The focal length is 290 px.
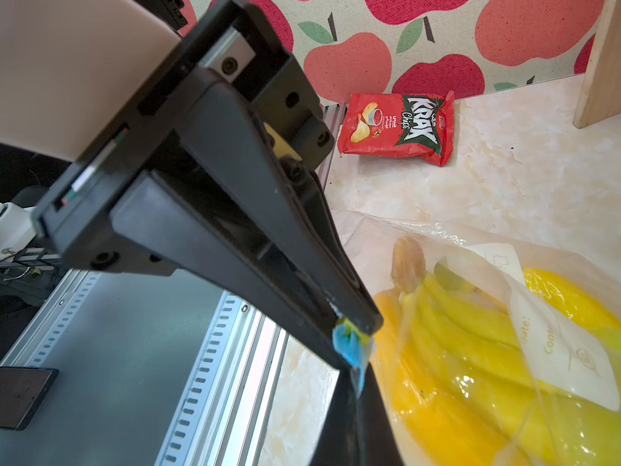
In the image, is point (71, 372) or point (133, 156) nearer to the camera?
point (133, 156)

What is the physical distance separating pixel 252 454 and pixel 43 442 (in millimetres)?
344

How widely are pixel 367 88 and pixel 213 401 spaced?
57.8cm

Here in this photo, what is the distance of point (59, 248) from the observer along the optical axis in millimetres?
101

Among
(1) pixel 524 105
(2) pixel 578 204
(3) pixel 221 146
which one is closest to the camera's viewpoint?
(3) pixel 221 146

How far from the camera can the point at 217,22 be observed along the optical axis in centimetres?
9.7

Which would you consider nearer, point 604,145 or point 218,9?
point 218,9

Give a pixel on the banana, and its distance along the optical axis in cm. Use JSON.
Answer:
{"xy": [495, 345], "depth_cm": 21.6}

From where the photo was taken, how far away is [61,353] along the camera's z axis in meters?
0.57

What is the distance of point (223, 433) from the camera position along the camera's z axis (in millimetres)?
362

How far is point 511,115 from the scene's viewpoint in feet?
1.35

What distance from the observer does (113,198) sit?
9.6 centimetres

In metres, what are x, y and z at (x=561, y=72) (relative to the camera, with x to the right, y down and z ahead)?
(0.466, -0.278, 0.456)

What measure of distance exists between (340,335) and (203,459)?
359 mm

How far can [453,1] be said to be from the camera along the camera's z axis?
1.397 feet

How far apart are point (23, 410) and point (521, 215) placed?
0.76m

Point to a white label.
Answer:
[562,345]

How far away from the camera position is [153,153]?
0.09 meters

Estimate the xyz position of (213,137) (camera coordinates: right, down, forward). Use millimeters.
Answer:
(-27, -26, 86)
